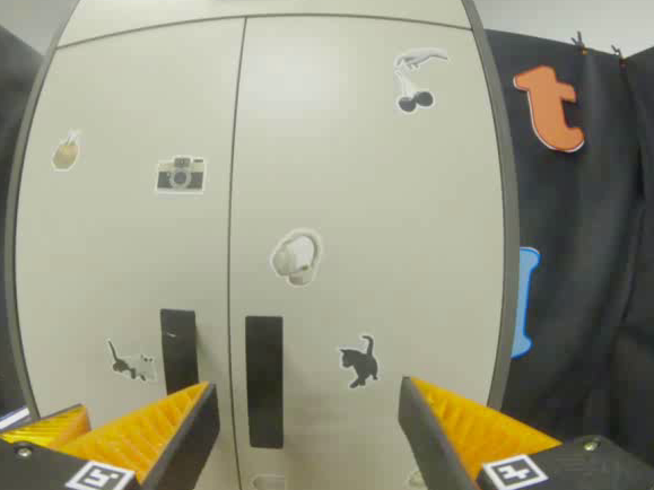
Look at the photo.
What depth does the camera see pixel [158, 93] at?
28.8 cm.
What is the true 3D distance from pixel [313, 217] to pixel [574, 193]?
74.2 cm.
Please tell me the depth of pixel [427, 219] as seen from the camera.
29.6 cm.
Find the real distance, not the image one, between pixel [504, 148] and pixel [303, 68].
20.7 cm.
In this picture, how far from the camera is pixel [313, 217]?
29.2 cm.
Using depth, how far is pixel [158, 93] from pixel [314, 247]?
22.3 cm.
which of pixel [574, 193] and pixel [303, 68] does the camera see from farther away
Pixel [574, 193].
